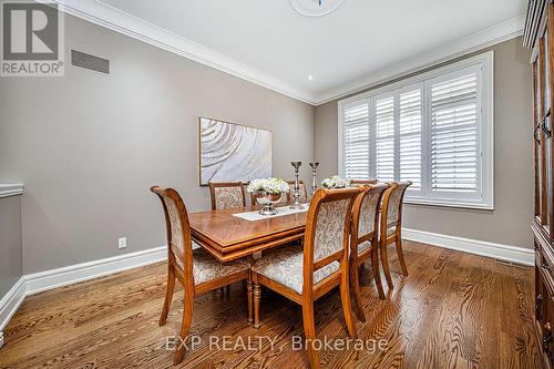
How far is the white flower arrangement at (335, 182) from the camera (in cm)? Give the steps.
Opposite edges: (320, 184), (349, 181)
Physical size ≈ 33.2 cm
Apparent size = √((349 - 320)² + (184 - 181)²) = 29 px
Focal length ≈ 220 px
Distance from the camera = focal length × physical size / apparent size = 220 × 33.2 / 29 = 251.9 cm
